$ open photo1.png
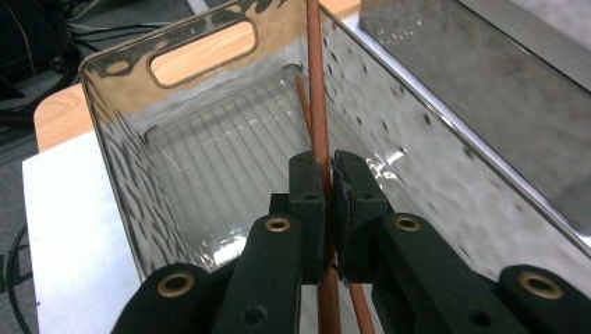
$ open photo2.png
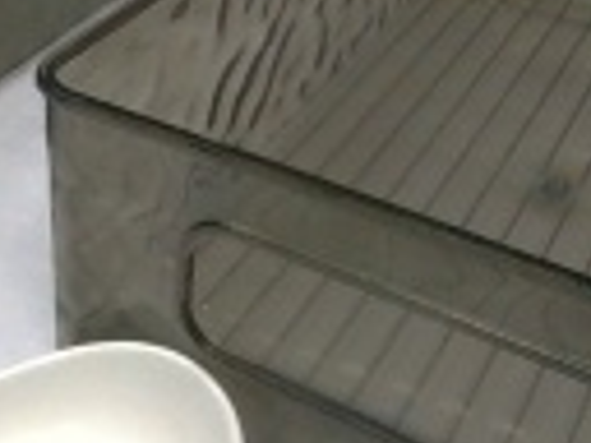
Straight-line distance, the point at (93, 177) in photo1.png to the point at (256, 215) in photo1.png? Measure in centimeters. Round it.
13

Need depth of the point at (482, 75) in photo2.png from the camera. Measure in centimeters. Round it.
34

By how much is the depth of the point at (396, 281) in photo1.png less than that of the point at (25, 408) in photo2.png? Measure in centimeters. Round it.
12

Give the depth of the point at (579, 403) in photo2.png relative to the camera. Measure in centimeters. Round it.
23

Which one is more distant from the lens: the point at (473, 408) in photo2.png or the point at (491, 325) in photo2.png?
point at (473, 408) in photo2.png

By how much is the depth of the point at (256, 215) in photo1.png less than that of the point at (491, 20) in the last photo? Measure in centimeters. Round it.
16

